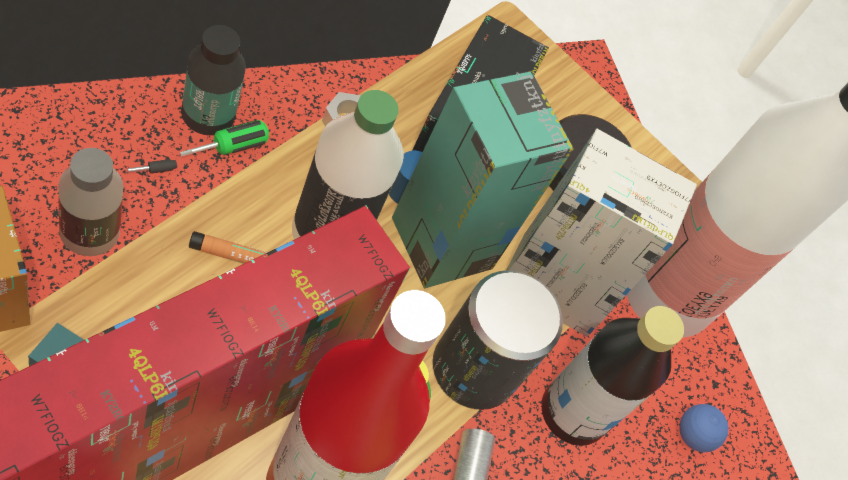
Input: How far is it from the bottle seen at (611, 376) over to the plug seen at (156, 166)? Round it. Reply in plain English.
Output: Approximately 41 centimeters.
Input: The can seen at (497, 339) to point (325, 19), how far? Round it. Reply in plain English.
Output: Estimated: 77 centimeters.
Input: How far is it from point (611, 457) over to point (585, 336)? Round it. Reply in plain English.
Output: It comes to 11 centimeters.
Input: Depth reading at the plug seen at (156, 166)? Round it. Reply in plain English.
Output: About 95 centimeters from the camera.
